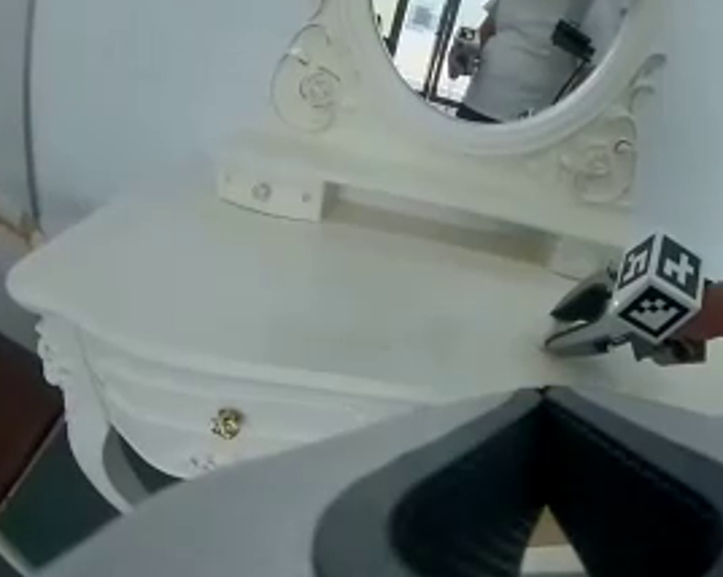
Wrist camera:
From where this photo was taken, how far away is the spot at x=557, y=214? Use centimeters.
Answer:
Estimated at 64.0 cm.
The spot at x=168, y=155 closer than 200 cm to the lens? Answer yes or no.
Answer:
Yes.
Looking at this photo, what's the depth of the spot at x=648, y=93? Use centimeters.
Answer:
It's about 50.8 cm away.
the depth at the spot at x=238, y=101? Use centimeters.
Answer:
Somewhere near 70.9 cm.
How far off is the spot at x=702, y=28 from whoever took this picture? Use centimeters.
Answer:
It's roughly 41.8 cm from the lens.
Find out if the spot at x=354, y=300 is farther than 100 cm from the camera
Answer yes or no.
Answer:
No.
